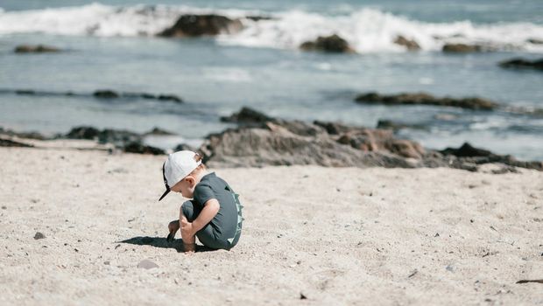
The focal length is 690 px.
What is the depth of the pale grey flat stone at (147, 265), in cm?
430.9
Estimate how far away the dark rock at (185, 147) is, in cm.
957.8
